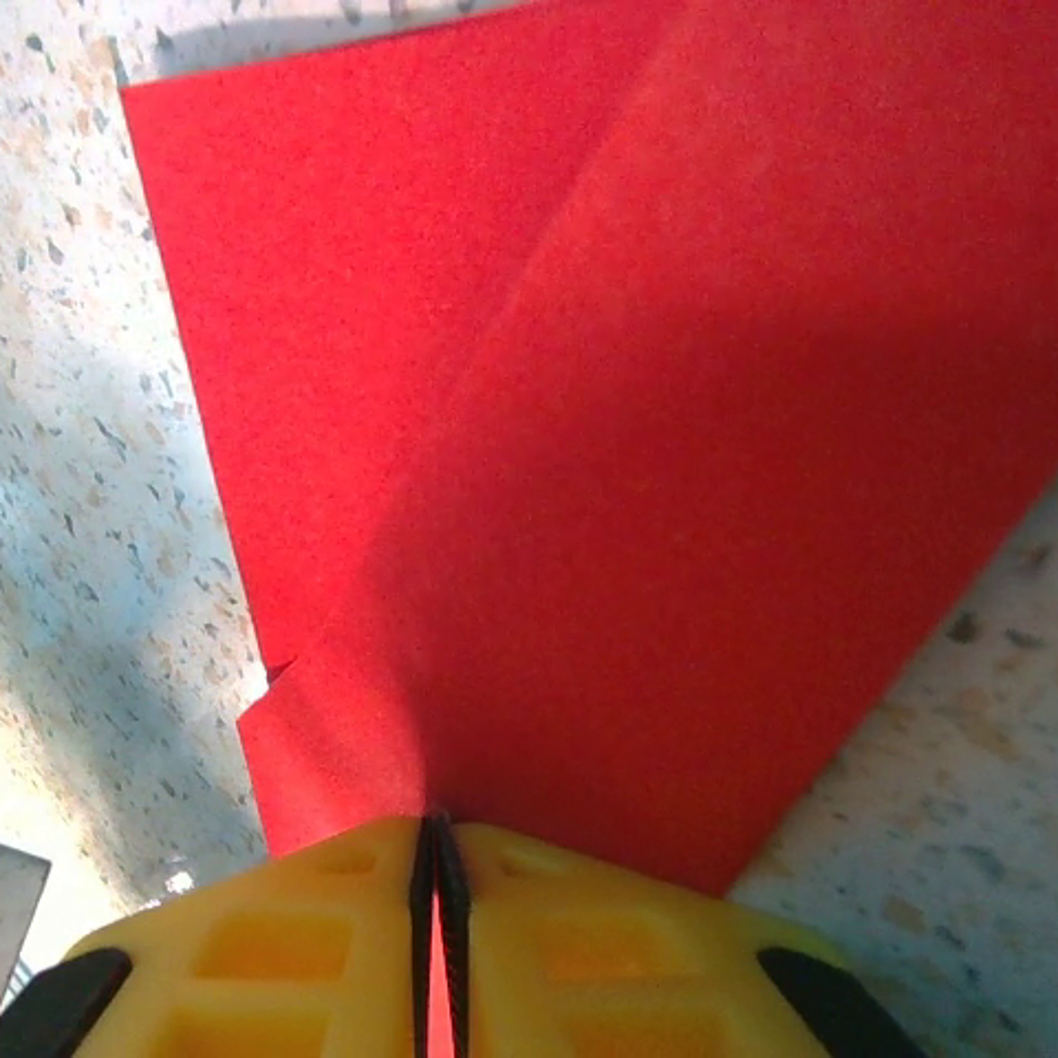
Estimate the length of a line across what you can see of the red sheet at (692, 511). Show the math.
True size ≈ 5.4 cm
Edge pixels: (630, 84), (744, 860)
Size in the image = √((744 − 630)² + (860 − 84)²) = 784 px
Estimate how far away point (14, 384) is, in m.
0.121
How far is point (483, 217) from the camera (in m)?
0.059
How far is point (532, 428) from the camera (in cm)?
6.3
